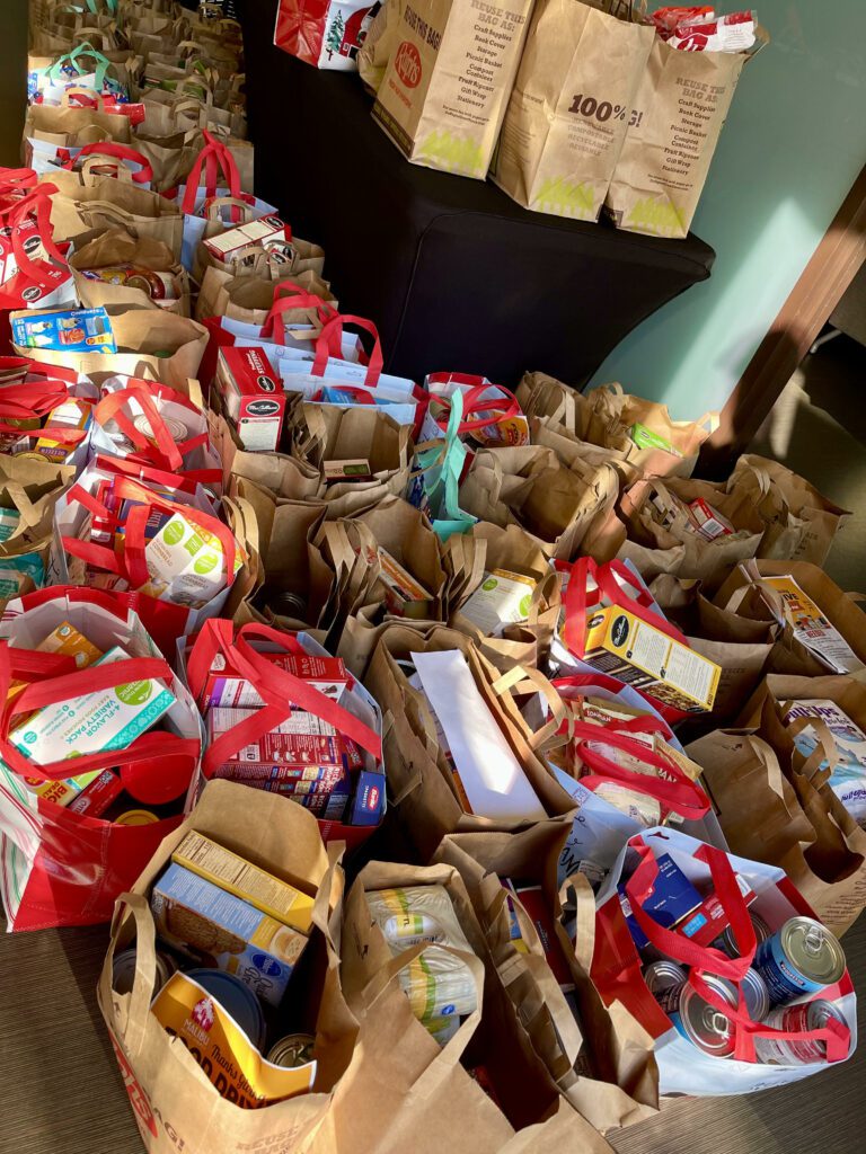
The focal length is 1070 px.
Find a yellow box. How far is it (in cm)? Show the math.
Pixel: (245, 880)
Opposite edges: (180, 844), (311, 919)
Span in the image = √((311 - 180)² + (919 - 844)²) = 151 px
Physical span ≈ 16.0 cm
Distance from the camera = focal length × physical span / span in the image = 1070 × 16.0 / 151 = 113.4 cm
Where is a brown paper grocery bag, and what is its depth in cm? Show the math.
Pixel: (533, 991)
Opposite edges: (487, 833), (628, 1124)
Span in the image = √((628 - 487)² + (1124 - 833)²) = 323 px
Physical span ≈ 33.6 cm
Distance from the camera = focal length × physical span / span in the image = 1070 × 33.6 / 323 = 111.3 cm
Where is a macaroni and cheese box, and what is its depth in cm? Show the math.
Pixel: (227, 931)
Opposite edges: (153, 884), (291, 973)
Span in the image = √((291 - 153)² + (973 - 884)²) = 164 px
Physical span ≈ 17.0 cm
Distance from the camera = focal length × physical span / span in the image = 1070 × 17.0 / 164 = 110.9 cm
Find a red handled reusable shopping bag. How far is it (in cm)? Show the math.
Pixel: (707, 965)
Opposite edges: (626, 845), (785, 1083)
Span in the image = √((785 - 626)² + (1083 - 845)²) = 286 px
Physical span ≈ 32.8 cm
Distance from the camera = focal length × physical span / span in the image = 1070 × 32.8 / 286 = 122.7 cm
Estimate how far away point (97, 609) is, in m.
1.26
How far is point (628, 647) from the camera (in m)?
1.59
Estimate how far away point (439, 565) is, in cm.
158.3
